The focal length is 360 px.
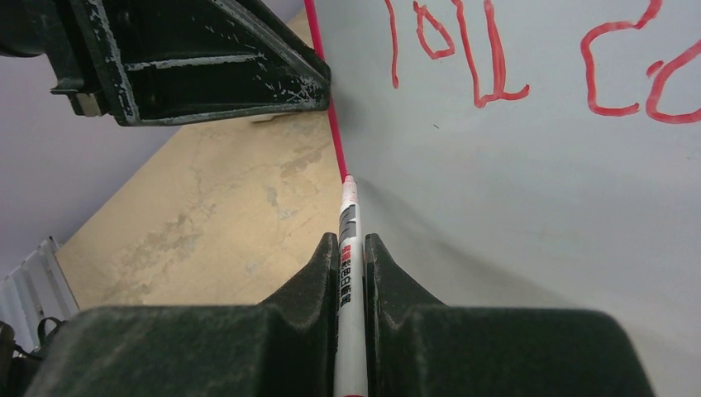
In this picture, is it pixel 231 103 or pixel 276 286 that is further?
pixel 276 286

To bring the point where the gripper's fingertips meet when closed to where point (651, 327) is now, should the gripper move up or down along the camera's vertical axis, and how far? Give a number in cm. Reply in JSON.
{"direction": "down", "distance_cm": 2.6}

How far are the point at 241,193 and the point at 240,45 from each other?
1.094ft

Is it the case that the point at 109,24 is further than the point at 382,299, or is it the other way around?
the point at 109,24

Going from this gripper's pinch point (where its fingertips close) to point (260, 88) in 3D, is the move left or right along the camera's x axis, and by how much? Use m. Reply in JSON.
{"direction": "left", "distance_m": 0.041}

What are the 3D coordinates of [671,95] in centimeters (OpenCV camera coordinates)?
(9.6, -3.3, 10.9)

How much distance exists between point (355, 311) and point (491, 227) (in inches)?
4.94

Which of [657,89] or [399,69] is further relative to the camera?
[399,69]

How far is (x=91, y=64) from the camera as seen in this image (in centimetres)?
14.0

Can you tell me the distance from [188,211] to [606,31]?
1.595 ft

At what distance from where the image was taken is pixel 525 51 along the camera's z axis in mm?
128

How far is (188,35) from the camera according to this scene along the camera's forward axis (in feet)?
0.473

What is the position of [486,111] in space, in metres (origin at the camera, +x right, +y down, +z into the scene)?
(0.054, -0.039, 0.150)

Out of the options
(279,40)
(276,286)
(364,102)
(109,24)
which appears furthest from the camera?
(276,286)

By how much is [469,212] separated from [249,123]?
439 millimetres

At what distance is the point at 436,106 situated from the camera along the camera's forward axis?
16.6cm

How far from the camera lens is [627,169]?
0.126m

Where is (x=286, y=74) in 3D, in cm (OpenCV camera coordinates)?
(-3.1, -5.7, 15.7)

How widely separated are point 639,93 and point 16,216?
2.346ft

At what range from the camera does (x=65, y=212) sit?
56.0 centimetres

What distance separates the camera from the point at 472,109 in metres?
0.154

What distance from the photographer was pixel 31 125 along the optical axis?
488mm

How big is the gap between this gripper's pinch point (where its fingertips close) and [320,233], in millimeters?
237

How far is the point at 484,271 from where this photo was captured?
0.196 metres

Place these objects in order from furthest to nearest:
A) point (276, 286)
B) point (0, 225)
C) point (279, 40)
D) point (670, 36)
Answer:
point (0, 225), point (276, 286), point (279, 40), point (670, 36)

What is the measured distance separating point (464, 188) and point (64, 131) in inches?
23.37

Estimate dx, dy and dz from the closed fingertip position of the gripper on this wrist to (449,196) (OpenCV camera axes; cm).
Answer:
(5.1, -3.0, 4.2)
